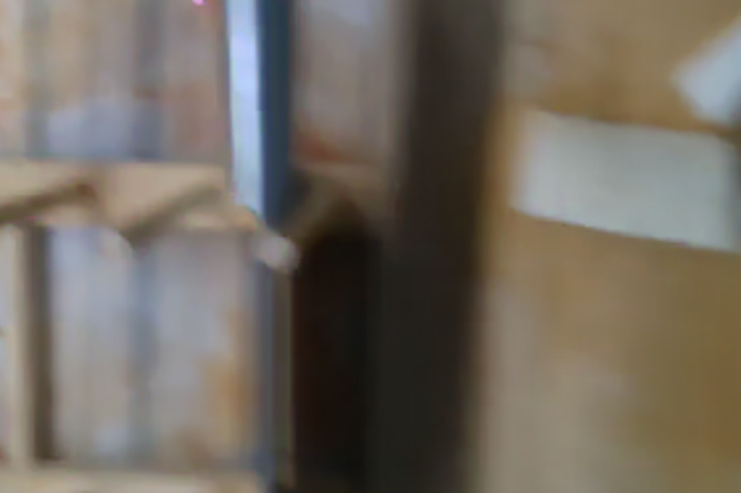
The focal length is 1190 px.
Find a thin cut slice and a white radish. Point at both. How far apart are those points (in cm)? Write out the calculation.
Thin cut slice: pixel (631, 180), depth ≈ 35.3 cm
White radish: pixel (726, 77), depth ≈ 35.4 cm
Difference across the image ≈ 4.2 cm
Depth difference = 35.4 − 35.3 = 0.1 cm
Total distance = √(difference across the image² + depth difference²) = √(4.2² + 0.1²) = 4.2 cm
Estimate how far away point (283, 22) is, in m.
0.30
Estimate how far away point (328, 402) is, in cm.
41.4
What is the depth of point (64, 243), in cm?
41.9
